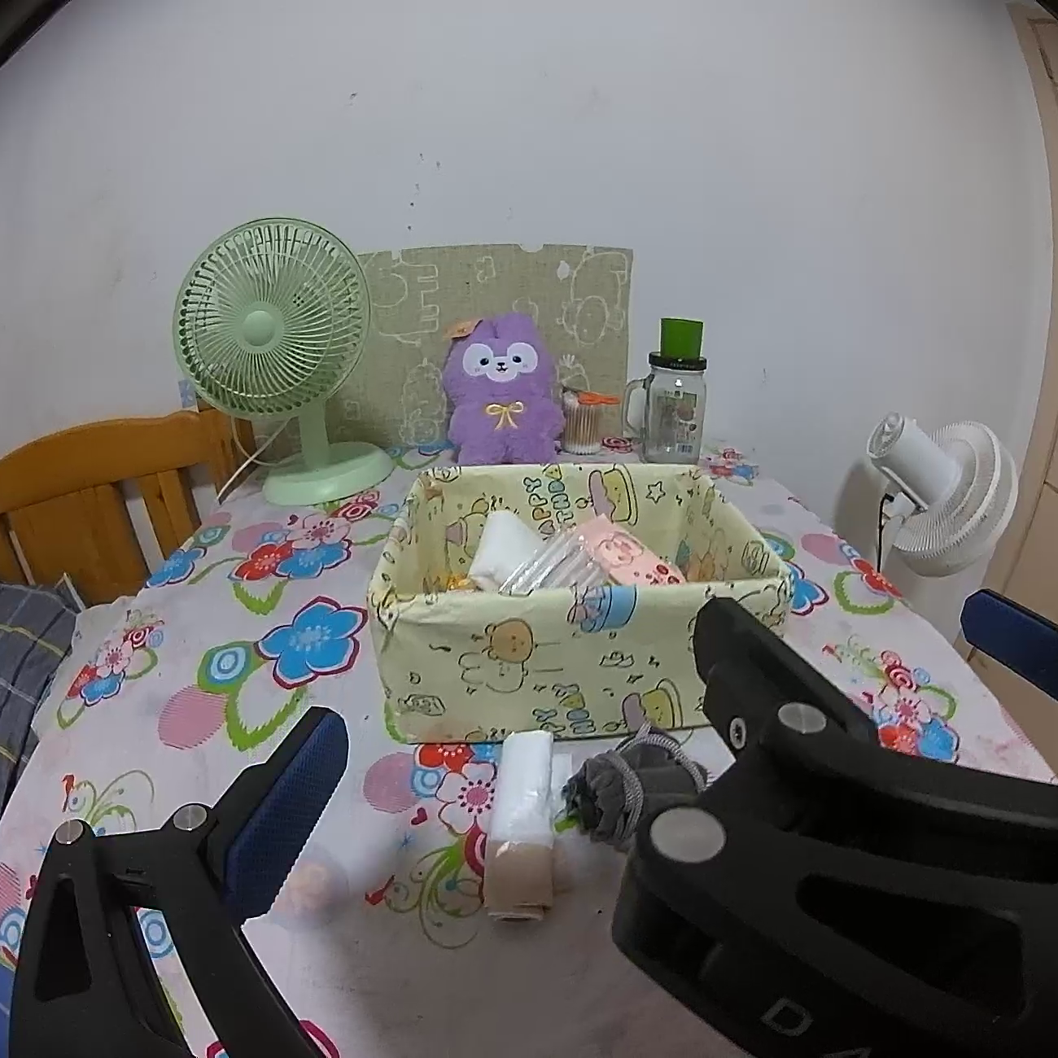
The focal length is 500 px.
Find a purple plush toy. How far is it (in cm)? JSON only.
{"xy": [500, 391], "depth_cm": 55.5}
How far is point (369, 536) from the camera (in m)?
0.45
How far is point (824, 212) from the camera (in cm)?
55.5
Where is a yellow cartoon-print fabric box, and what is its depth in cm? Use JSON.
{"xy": [548, 652], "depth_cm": 21.2}
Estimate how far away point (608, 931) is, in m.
0.17
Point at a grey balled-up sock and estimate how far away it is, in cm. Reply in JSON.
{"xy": [629, 790], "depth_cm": 19.1}
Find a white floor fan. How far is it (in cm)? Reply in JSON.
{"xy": [946, 497], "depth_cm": 61.3}
